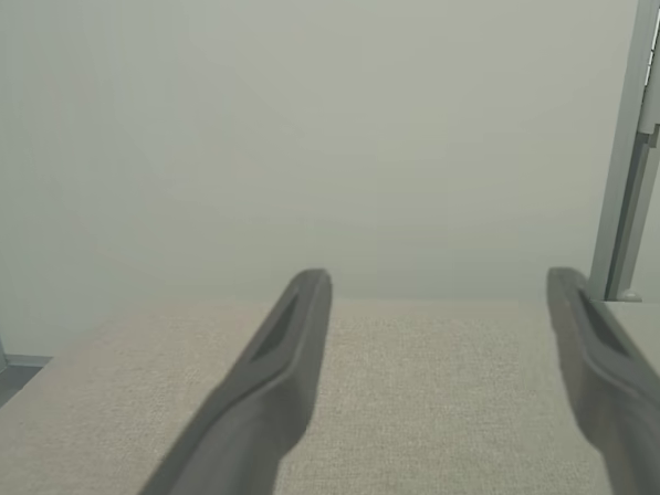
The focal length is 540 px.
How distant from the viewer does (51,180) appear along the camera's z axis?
3.035ft

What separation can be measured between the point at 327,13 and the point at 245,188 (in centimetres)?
28.4

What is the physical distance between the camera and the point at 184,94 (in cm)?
83.7

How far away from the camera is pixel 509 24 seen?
0.701 meters

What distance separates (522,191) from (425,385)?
0.500 m

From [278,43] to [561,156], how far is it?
43.4 centimetres

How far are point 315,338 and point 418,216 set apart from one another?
75.5cm

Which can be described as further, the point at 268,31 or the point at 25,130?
the point at 25,130

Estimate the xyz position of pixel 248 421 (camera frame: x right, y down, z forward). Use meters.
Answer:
(-0.010, 0.022, 0.073)

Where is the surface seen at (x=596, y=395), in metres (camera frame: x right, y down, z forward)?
(0.037, 0.021, 0.071)

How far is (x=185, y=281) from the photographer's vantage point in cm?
94.3

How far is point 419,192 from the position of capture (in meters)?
0.815

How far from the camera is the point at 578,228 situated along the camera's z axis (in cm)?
78.5

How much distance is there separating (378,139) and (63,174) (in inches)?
19.05

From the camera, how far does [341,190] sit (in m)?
0.841

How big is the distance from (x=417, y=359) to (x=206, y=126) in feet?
1.860

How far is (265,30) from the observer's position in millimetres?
779

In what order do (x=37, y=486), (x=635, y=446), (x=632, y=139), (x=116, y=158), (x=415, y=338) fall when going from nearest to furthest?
1. (x=635, y=446)
2. (x=37, y=486)
3. (x=415, y=338)
4. (x=632, y=139)
5. (x=116, y=158)

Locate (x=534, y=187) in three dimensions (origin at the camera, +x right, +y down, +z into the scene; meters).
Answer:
(0.306, -0.093, 0.775)

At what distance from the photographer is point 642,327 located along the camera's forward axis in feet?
1.419

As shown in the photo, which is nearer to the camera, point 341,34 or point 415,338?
point 415,338

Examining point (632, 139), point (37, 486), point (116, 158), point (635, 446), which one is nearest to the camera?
point (635, 446)

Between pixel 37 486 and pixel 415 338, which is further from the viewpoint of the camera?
pixel 415 338
